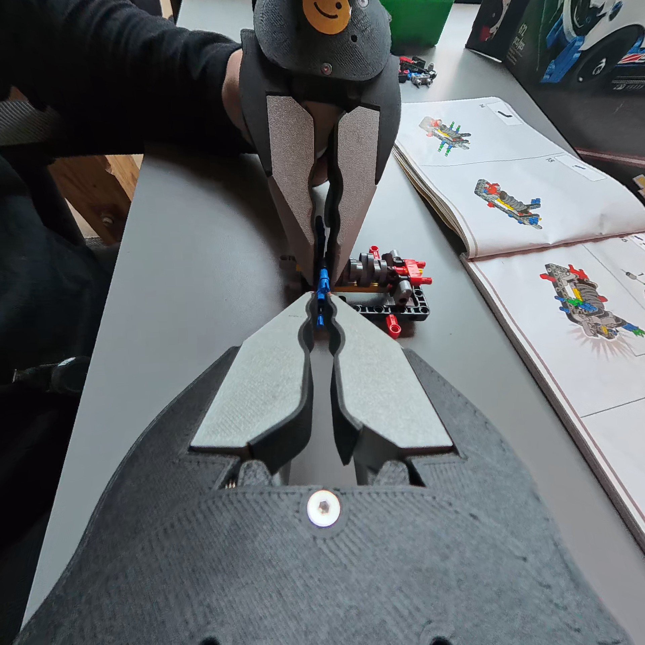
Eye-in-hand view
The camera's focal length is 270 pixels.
distance from camera to the grey table at <195, 226>? Roughly is fine.
23cm
depth of the green bin at <415, 20>
Roughly is fine.
42cm
Let me check the distance from the grey table at <195, 226> to the open instruction booklet at <523, 167>. Roughly is fine.
34cm
Find the distance between the open instruction booklet at <523, 167> and the camera. Roughly is fine.
29cm
which one closer to camera, the blue pin at <320, 315> or point <583, 367>?
the blue pin at <320, 315>
how far point <261, 156> from the green bin at <415, 20>
Roughly is fine.
50cm
